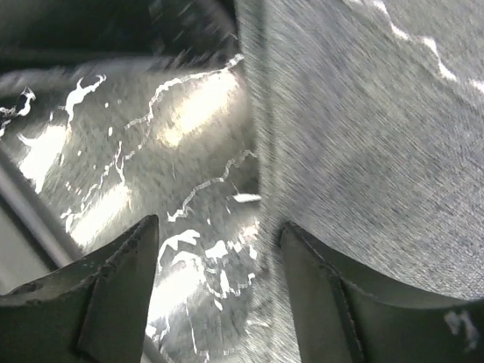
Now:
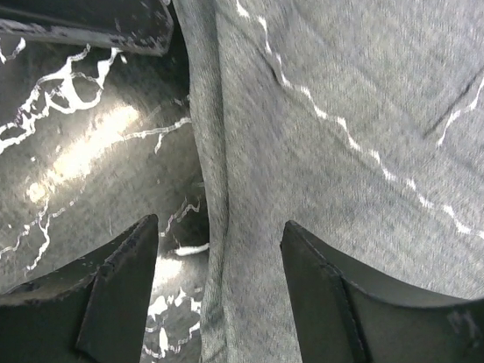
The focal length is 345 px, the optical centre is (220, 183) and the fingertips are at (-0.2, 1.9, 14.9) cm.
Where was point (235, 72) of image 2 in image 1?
out of view
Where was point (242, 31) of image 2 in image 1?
out of view
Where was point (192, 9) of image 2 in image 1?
out of view
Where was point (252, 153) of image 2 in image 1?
[297, 90]
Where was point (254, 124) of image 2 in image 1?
[301, 55]
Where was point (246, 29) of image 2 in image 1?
out of view
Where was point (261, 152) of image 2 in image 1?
[313, 88]
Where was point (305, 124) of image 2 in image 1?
[379, 50]
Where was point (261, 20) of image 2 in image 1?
out of view
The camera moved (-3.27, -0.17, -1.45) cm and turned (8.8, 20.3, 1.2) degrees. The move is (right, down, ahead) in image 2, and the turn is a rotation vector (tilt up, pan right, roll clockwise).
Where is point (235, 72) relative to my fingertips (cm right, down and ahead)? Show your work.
In image 1: out of view, so can't triangulate
Depth by eye ≈ 16.3 cm
Right of the camera = (x - centre x) · depth / focal length = (235 - 220) · 16.3 / 345 = 0.7 cm
Down from the camera = (y - centre y) · depth / focal length = (72 - 183) · 16.3 / 345 = -5.2 cm
From the fingertips = (right, down, depth) - fingertips = (0.7, -5.2, 16.3) - (-0.2, 1.9, 14.9) = (0.9, -7.1, 1.4) cm
Between the fingers? no
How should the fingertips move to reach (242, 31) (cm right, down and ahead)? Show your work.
In image 1: out of view, so can't triangulate
Depth by eye ≈ 16.2 cm
Right of the camera = (x - centre x) · depth / focal length = (242 - 220) · 16.2 / 345 = 1.0 cm
Down from the camera = (y - centre y) · depth / focal length = (31 - 183) · 16.2 / 345 = -7.1 cm
From the fingertips = (right, down, depth) - fingertips = (1.0, -7.1, 16.2) - (-0.2, 1.9, 14.9) = (1.2, -9.0, 1.3) cm
Between the fingers? no
